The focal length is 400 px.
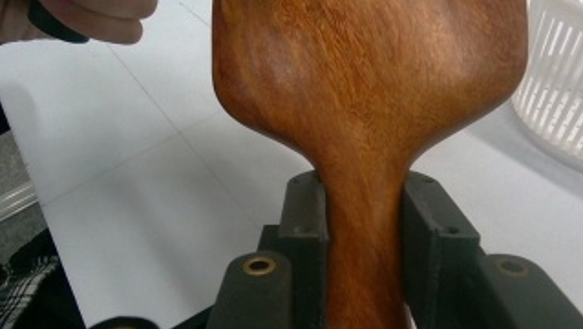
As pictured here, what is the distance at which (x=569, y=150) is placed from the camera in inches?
9.61

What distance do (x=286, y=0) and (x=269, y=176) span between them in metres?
0.198

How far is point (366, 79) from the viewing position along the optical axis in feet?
0.271

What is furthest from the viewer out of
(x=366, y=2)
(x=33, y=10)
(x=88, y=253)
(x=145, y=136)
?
(x=145, y=136)

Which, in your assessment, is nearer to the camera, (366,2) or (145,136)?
(366,2)

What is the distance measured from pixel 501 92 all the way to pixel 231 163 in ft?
0.740

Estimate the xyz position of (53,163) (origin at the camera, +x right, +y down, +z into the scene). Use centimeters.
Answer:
(-18.0, 0.0, 31.6)

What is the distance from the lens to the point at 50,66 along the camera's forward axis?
16.08 inches

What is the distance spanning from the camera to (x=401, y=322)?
0.080 meters

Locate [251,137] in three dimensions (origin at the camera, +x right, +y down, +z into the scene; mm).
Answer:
(-30, -20, 308)

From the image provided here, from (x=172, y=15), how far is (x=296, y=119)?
0.413m

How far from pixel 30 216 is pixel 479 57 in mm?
1411

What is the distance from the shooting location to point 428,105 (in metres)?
0.083

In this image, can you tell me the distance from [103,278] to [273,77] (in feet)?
0.689

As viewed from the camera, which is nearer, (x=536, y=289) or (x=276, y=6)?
(x=536, y=289)

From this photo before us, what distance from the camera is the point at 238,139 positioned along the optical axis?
0.308 meters

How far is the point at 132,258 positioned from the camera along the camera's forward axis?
250 mm

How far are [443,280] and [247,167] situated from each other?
22.7 centimetres

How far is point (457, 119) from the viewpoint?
3.36 inches

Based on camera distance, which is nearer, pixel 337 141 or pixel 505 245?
pixel 337 141

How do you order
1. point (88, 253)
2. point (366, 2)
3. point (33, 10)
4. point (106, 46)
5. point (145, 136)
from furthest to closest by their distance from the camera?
1. point (106, 46)
2. point (145, 136)
3. point (88, 253)
4. point (33, 10)
5. point (366, 2)

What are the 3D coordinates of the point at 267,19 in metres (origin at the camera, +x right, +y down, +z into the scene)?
(-0.005, -0.031, 0.087)

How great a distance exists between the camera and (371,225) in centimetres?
8.2
